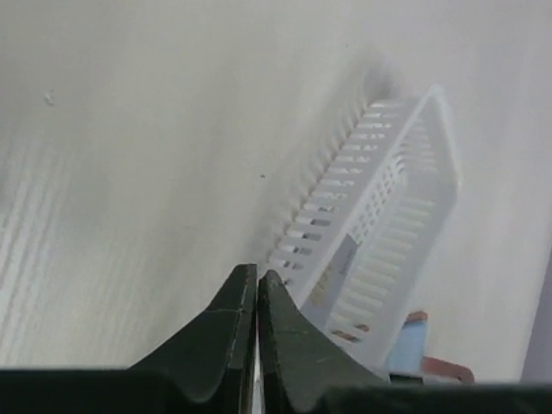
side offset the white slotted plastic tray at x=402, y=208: 10.6 centimetres right
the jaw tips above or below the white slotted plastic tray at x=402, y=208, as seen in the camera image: below
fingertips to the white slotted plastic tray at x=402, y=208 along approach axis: 16.5 centimetres
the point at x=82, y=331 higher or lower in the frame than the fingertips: lower
